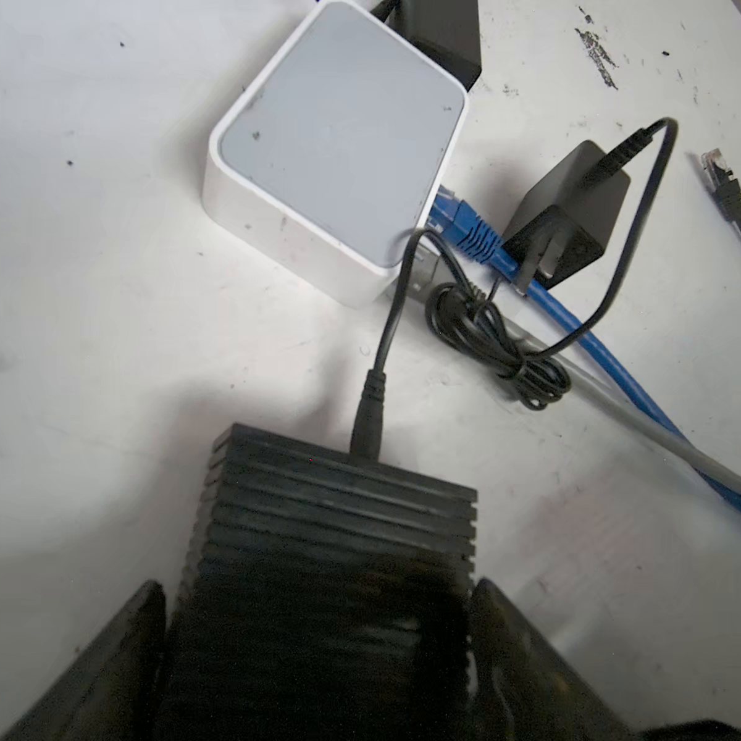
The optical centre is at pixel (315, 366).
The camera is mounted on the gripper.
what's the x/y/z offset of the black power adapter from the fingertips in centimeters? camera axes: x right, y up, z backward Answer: (8.9, 10.0, -5.2)
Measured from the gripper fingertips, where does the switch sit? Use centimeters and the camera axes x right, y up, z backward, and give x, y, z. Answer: (0.5, 1.6, 0.4)
